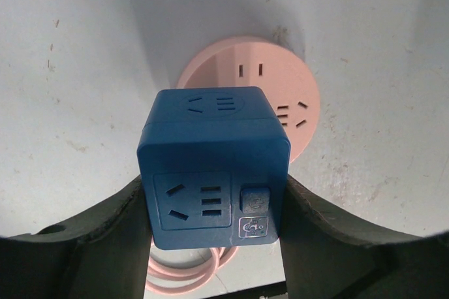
How wide is the blue cube adapter located at 215,149 where the fingers would close on it? I need it in centimetres. Leave out the unit.
5.7

As seen in the photo, which lies farther from the camera: the blue cube adapter located at 215,149 or the pink round socket located at 299,96?
pink round socket

Give an estimate of the distance between the blue cube adapter located at 215,149 and the pink round socket located at 299,96. I need it in centimetres. Leave out the unit.
10.6

